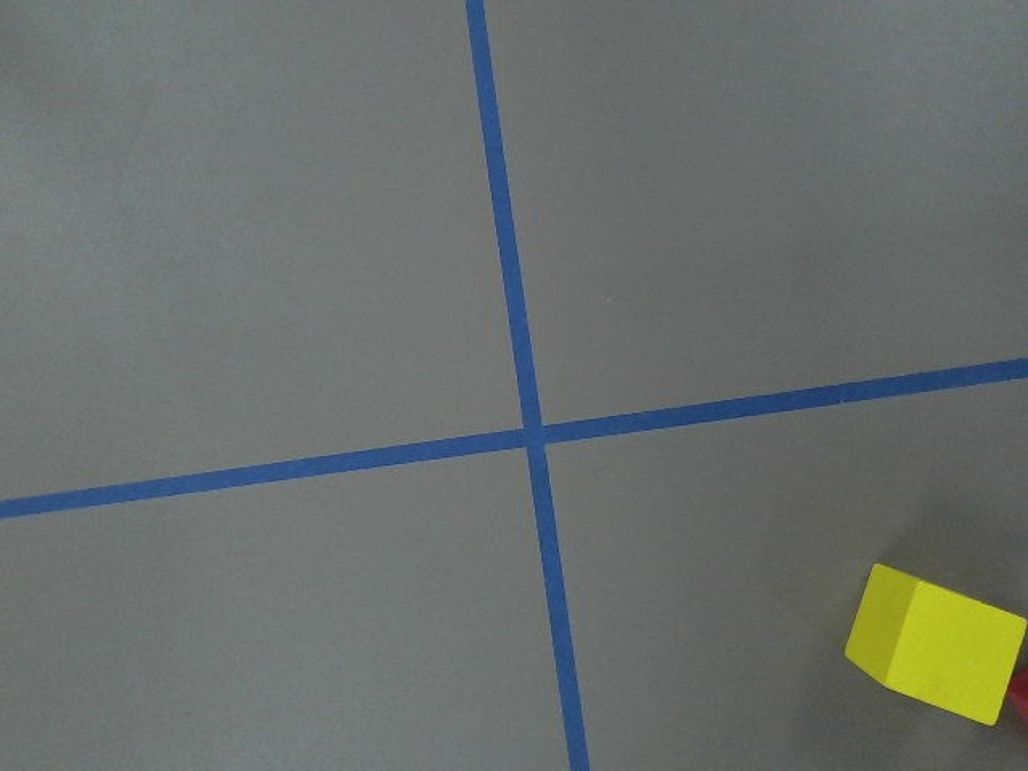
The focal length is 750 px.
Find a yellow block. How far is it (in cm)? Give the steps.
Pixel: (934, 643)
Opposite edges: (914, 697), (954, 592)
Apparent size = √((954 − 914)² + (697 − 592)²) = 112 px
Physical size ≈ 4.9 cm
Distance from the camera = focal length × physical size / apparent size = 750 × 4.9 / 112 = 32.8 cm
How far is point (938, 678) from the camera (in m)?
0.323
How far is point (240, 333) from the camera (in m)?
0.413
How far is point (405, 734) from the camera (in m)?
0.392
